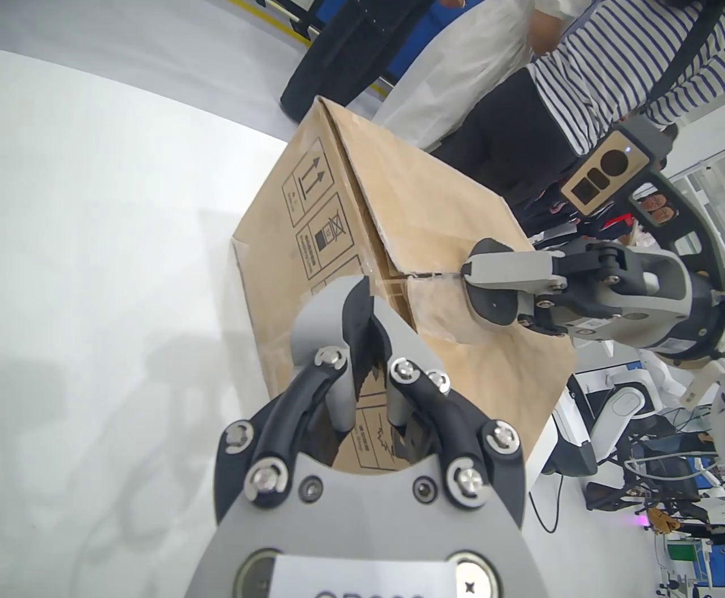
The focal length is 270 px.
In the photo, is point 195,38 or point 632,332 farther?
point 195,38

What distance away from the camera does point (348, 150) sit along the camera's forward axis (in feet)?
0.500

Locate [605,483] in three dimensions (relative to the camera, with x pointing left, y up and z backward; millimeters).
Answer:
(-1900, -1488, -1998)

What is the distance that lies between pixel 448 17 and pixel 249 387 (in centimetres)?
289.1

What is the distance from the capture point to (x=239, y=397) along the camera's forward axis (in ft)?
0.709

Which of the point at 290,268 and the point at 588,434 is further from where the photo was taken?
the point at 588,434

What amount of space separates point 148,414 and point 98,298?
0.288ft

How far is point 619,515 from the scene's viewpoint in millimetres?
2309

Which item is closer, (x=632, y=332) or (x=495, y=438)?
(x=495, y=438)

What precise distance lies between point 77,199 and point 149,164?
0.068 meters

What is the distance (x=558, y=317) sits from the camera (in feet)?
0.545

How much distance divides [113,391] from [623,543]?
13.019ft

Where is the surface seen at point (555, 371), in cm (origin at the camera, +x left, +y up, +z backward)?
(-16.6, -6.5, -23.7)

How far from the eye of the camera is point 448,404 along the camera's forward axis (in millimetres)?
76

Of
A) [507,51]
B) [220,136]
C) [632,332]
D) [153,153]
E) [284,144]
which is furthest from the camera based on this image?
[507,51]

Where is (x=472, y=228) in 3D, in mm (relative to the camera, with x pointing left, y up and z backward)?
(-87, 59, -226)

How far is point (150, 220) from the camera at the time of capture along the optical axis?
0.219 meters

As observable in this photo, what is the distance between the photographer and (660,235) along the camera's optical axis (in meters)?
0.163

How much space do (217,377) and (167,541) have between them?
0.347 feet

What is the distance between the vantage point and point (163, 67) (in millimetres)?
984

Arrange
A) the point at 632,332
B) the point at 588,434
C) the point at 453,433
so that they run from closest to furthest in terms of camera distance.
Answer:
the point at 453,433
the point at 632,332
the point at 588,434

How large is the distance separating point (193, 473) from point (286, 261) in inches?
6.33

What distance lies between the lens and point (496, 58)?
77.8cm
